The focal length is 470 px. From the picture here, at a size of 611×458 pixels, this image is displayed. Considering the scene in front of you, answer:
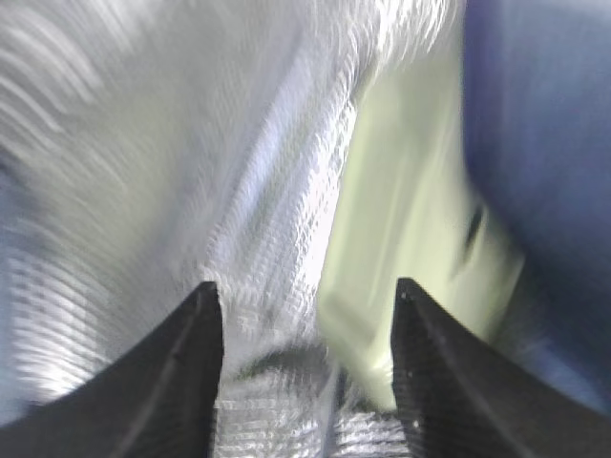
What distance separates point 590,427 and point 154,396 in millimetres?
61

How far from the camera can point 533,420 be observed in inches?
2.50

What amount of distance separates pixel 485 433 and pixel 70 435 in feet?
0.178

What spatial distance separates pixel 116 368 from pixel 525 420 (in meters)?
0.064

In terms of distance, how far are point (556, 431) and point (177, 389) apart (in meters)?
0.061

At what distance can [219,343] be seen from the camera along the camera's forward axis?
115 mm

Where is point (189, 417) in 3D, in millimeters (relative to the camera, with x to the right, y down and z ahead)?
(-23, 41, 93)

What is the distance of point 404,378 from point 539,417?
4.6cm

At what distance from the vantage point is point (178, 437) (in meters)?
0.085

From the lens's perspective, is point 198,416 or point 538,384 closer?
point 538,384

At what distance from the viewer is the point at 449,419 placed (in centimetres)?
7.9

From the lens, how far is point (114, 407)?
6.8 centimetres

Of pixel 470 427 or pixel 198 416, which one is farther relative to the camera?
pixel 198 416

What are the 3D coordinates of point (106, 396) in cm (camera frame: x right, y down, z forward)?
(-3.0, 2.8, 7.1)

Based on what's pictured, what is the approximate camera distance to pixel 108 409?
0.222ft

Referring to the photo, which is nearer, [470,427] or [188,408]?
[470,427]

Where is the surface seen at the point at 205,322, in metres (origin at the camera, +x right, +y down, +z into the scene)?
(-0.022, 0.024, 0.103)

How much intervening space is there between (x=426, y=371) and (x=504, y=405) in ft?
0.082

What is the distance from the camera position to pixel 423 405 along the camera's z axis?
0.095 metres

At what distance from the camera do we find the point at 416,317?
9.8 centimetres

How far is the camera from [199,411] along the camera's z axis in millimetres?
99
